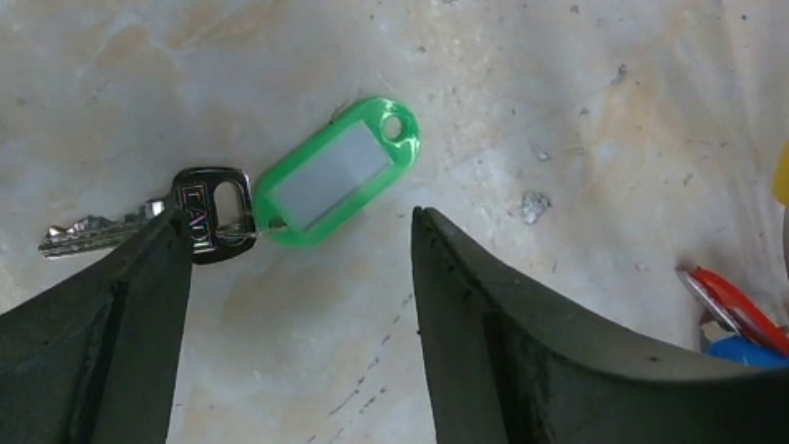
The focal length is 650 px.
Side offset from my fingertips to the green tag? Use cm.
Should be 1.5 cm right.
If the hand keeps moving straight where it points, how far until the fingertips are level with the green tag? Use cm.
Close to 2.4 cm.
